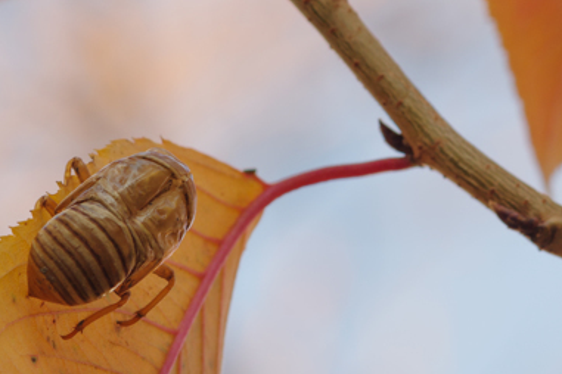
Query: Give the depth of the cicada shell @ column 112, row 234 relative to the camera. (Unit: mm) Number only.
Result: 202
